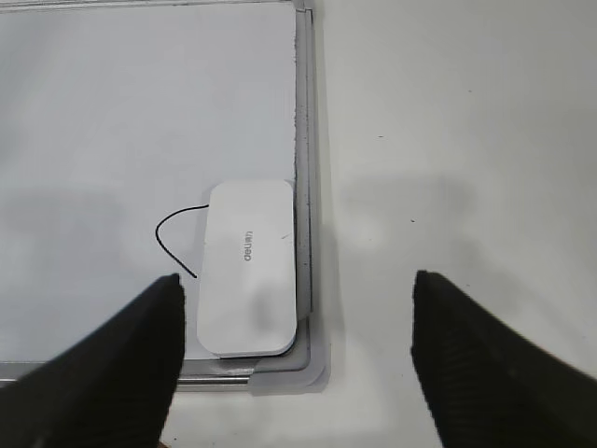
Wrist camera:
Q: Between the white eraser @ (250, 269) and pixel (447, 241), which is further from where the shot was taken?
A: pixel (447, 241)
Q: Checking: how far is pixel (369, 340) from my camera right now? (in mm) Just the number.
A: 310
Q: Give the depth of pixel (553, 139) relative to the camera. (in mm) Just the number.
A: 406
Q: I need to know: is pixel (318, 133) over 760 millimeters from the camera? (yes/no)
A: No
Q: From where this photo was taken, how far away is pixel (471, 138)? (in mm) Just the number.
A: 411
